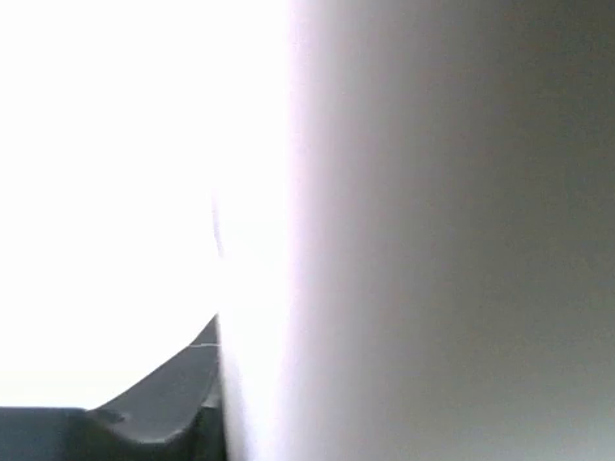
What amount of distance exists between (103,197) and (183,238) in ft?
0.14

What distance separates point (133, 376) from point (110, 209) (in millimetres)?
82

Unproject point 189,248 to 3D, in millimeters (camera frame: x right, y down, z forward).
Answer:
(-60, 9, 284)

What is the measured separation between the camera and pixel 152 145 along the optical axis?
0.28m

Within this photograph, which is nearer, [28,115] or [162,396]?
[162,396]

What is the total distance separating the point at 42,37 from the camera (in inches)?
10.18

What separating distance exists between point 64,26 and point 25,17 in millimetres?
17

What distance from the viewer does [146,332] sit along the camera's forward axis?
0.27 metres

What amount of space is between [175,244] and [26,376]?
92 millimetres

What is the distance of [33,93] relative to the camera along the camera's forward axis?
256mm

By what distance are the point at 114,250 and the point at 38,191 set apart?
0.04 m

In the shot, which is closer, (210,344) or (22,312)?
(210,344)

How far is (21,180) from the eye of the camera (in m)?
0.25

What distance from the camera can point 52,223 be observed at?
25.6 centimetres

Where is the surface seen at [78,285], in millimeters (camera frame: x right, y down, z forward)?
(-108, 26, 260)

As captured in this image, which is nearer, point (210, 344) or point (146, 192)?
point (210, 344)

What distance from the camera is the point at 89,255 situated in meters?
0.26

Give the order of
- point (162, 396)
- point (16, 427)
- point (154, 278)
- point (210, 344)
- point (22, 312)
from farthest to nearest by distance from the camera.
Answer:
point (154, 278) > point (22, 312) > point (210, 344) > point (162, 396) > point (16, 427)

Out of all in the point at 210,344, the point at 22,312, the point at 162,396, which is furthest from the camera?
the point at 22,312

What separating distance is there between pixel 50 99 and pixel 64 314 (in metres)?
0.10

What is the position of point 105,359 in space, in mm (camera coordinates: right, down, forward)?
(-97, 62, 263)

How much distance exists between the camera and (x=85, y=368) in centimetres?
25.9

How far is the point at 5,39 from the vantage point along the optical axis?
25.2 centimetres
